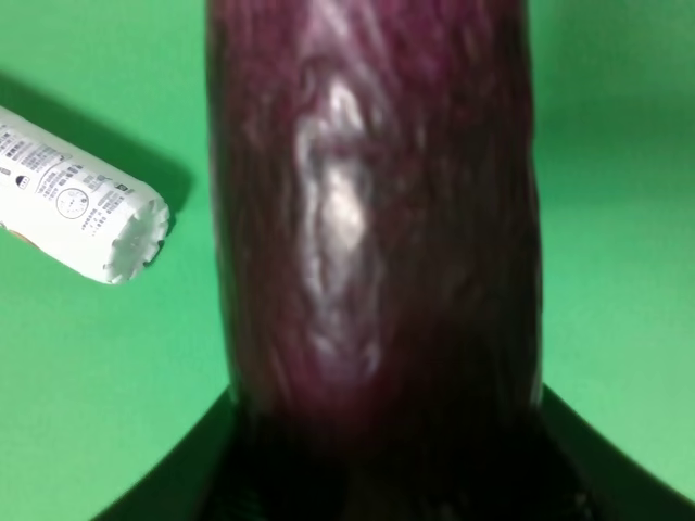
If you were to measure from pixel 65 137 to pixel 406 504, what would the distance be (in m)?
0.323

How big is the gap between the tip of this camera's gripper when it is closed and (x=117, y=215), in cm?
21.3

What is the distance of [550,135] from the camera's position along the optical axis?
311 millimetres

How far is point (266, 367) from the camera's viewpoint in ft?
0.272

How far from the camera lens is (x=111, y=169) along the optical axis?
315mm

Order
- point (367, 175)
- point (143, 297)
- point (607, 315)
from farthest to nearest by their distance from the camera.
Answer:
1. point (143, 297)
2. point (607, 315)
3. point (367, 175)

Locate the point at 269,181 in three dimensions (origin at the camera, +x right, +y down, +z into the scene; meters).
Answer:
(-0.010, -0.010, 0.076)

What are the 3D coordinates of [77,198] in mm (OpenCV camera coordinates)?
(-125, -30, 301)

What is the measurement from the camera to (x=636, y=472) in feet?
0.290

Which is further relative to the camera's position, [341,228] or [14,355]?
[14,355]

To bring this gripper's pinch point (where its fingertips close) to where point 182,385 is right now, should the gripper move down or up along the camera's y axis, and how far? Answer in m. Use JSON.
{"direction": "down", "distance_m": 0.030}

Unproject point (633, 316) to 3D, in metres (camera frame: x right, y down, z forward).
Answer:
(0.127, 0.023, 0.301)

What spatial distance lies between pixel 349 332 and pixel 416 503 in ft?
0.079

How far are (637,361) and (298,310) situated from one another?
10.34 inches

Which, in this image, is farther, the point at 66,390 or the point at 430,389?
the point at 66,390

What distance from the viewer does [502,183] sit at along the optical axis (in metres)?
0.081

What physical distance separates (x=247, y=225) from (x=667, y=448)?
0.278 m

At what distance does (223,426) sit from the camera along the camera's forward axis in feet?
0.333

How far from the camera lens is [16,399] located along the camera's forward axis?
13.31 inches

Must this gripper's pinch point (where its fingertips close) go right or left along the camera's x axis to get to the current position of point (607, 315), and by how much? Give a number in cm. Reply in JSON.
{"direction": "right", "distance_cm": 11.3}

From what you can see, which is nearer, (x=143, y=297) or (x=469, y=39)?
(x=469, y=39)

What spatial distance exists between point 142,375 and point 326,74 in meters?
0.288

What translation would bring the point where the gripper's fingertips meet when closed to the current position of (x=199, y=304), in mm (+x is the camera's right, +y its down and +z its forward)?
(-81, -10, 207)

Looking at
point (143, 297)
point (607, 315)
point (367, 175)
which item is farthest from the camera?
point (143, 297)

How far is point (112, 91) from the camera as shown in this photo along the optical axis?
346 millimetres

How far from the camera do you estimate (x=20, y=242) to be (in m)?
0.345
